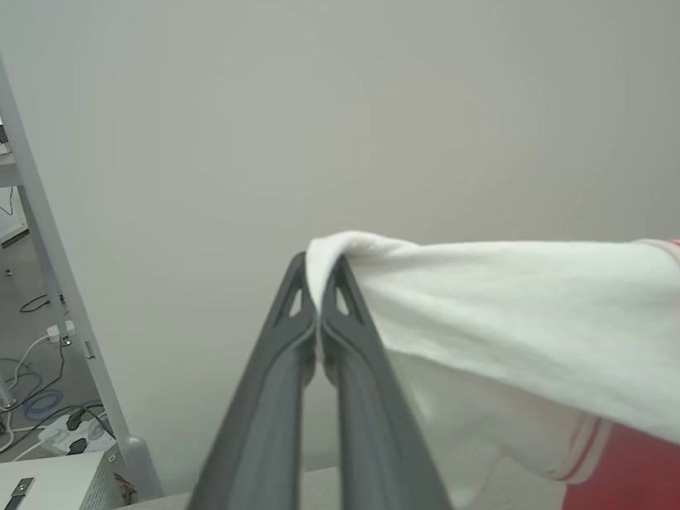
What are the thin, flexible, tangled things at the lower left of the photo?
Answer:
Cables
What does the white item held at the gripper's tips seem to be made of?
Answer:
It seems to be made of soft fabric.
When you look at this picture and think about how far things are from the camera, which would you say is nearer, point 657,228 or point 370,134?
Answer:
Point 370,134.
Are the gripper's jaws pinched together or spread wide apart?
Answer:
Pinched together
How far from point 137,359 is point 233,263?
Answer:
9.5 inches.
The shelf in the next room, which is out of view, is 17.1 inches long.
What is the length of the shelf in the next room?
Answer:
17.1 inches
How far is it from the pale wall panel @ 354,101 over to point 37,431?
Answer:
46.9 inches.
